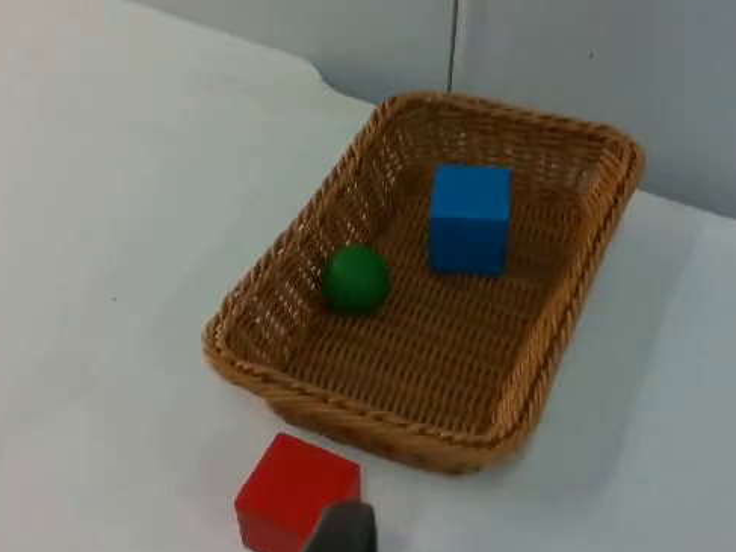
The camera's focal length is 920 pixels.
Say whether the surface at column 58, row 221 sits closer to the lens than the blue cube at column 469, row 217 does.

No.

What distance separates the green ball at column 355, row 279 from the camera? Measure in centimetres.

57.0 cm, roughly.

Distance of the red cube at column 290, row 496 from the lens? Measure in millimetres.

459 mm.

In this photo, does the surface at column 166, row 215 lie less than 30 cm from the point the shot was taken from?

No.

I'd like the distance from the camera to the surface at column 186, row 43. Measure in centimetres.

Approximately 83.3 cm.

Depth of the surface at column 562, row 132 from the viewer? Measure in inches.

25.4 in or so.

